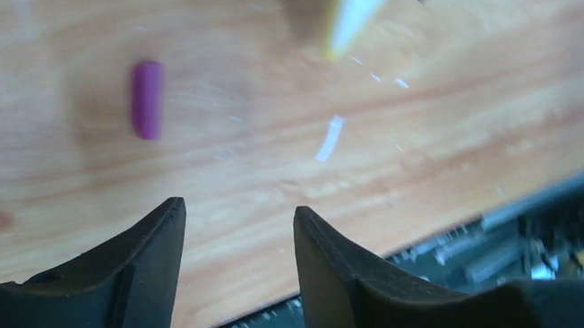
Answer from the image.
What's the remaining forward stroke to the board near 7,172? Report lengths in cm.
Approximately 3.9 cm
